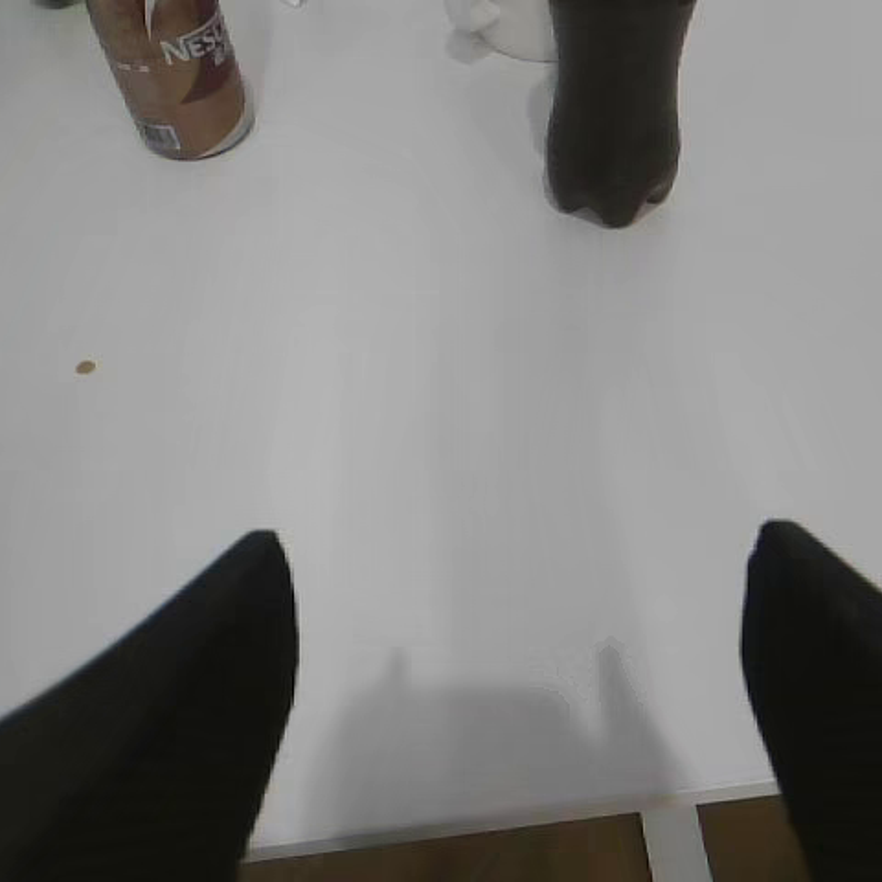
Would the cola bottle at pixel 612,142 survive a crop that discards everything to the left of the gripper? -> Yes.
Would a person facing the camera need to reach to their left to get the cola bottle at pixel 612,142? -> Yes.
